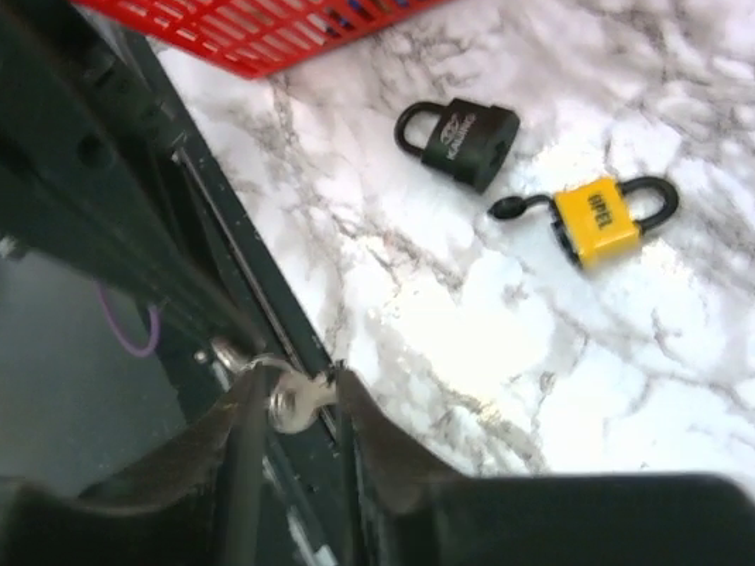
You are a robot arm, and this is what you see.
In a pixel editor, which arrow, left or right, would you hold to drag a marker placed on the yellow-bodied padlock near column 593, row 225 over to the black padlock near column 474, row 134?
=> left
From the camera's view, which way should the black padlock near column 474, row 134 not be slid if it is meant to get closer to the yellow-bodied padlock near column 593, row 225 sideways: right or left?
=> left
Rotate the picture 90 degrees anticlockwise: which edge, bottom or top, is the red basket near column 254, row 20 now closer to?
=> bottom
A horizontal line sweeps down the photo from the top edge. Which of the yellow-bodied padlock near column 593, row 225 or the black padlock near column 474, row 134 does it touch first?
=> the black padlock
